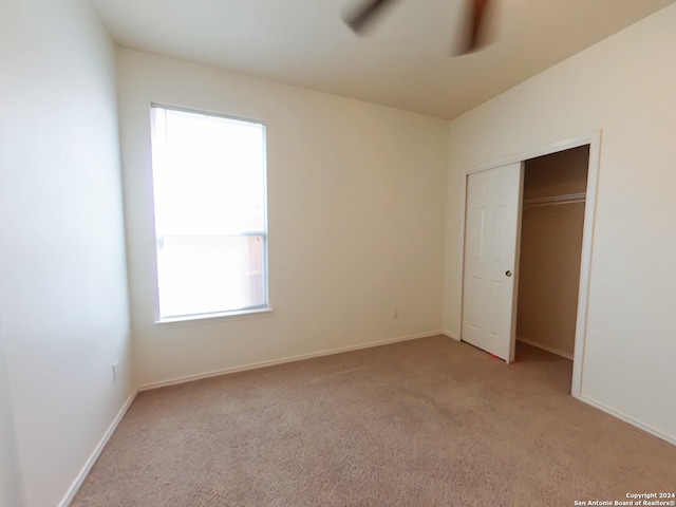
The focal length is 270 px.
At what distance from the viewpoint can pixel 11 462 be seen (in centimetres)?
102

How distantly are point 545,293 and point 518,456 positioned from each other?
7.63ft

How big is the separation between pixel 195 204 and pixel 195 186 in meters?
0.16

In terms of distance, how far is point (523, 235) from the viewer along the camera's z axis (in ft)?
11.6

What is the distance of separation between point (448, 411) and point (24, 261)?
8.71 ft

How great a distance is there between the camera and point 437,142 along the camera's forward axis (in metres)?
3.49

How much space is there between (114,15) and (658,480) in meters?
4.41

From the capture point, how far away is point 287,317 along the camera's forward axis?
284cm

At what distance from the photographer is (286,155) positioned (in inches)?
107

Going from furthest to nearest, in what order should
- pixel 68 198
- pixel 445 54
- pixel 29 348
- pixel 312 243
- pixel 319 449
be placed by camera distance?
pixel 312 243 > pixel 445 54 > pixel 319 449 > pixel 68 198 > pixel 29 348

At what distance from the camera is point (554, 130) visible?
239cm

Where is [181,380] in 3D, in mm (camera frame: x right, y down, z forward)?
(-1444, 1172, 2469)

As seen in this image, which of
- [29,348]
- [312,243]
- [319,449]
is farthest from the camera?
[312,243]

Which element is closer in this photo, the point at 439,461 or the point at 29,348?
the point at 29,348

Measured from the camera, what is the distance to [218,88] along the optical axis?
2.44m

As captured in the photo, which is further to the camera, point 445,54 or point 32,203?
point 445,54

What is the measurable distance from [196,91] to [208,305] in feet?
6.39

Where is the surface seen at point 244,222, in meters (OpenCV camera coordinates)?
(-0.93, -0.31, 2.66)

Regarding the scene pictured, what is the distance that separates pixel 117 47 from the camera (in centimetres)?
213

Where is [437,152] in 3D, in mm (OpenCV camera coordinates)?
(1303, -1317, 3502)

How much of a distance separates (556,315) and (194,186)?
164 inches

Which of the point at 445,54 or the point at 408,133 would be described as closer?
the point at 445,54

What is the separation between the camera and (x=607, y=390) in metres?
2.08
